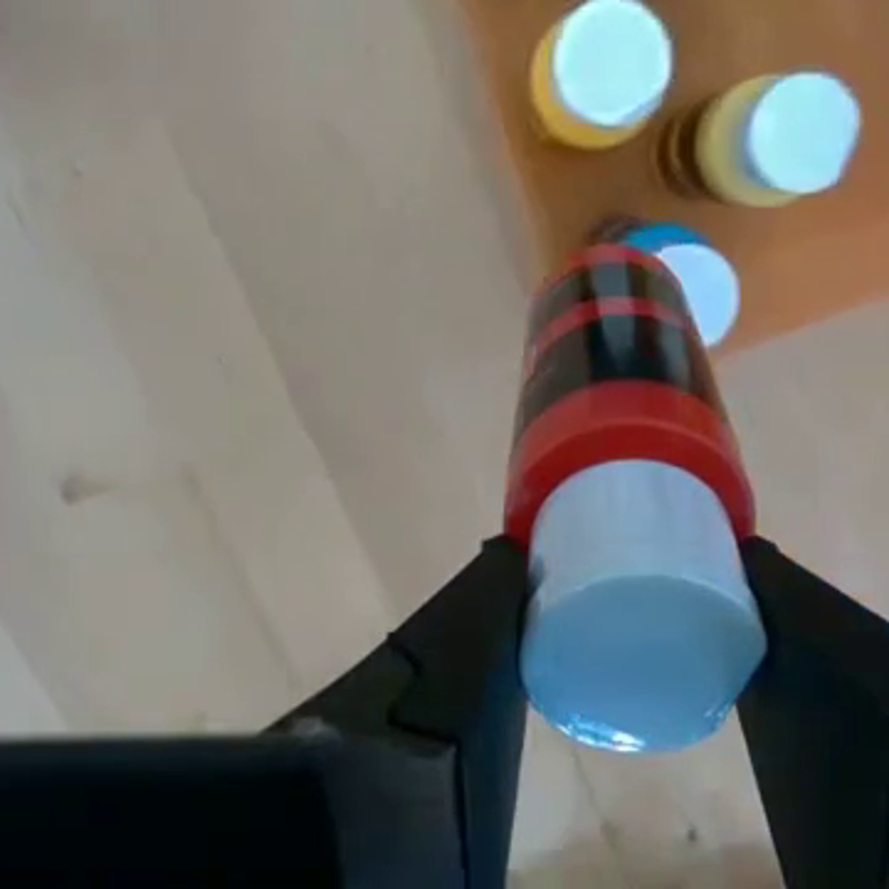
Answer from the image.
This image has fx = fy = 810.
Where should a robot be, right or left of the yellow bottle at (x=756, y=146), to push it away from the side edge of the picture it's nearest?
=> Right
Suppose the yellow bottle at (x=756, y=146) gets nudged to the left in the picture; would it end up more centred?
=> Yes
